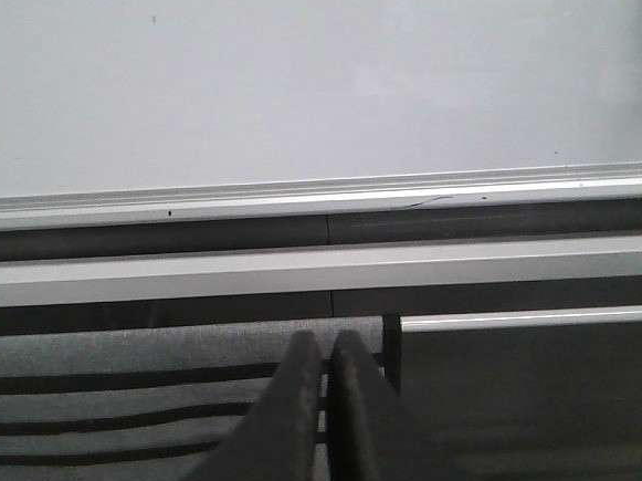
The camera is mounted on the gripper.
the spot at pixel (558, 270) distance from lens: 0.32 m
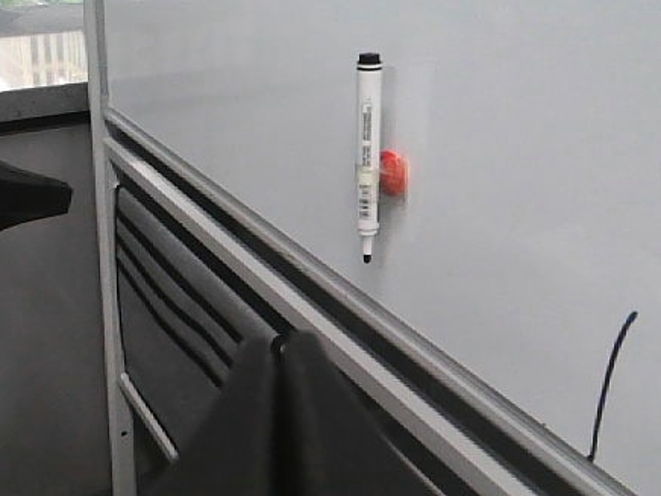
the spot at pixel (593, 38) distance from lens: 0.33 m
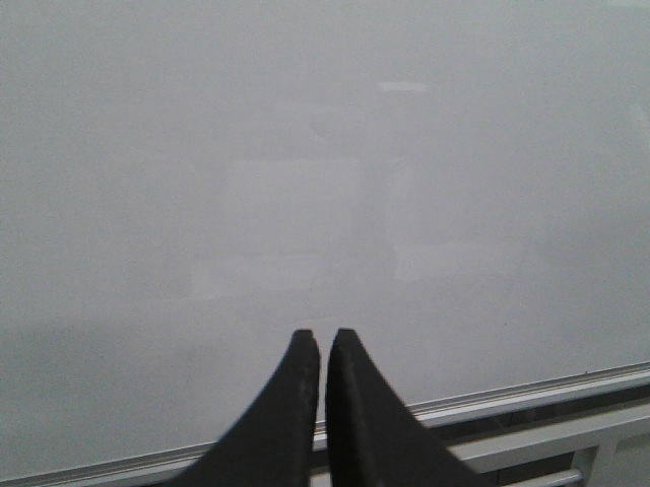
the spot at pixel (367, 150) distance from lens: 0.26 m
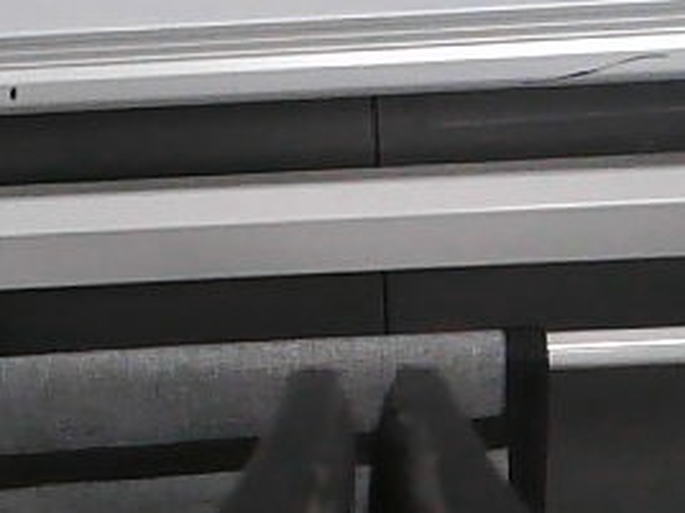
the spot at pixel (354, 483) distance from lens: 0.10 m
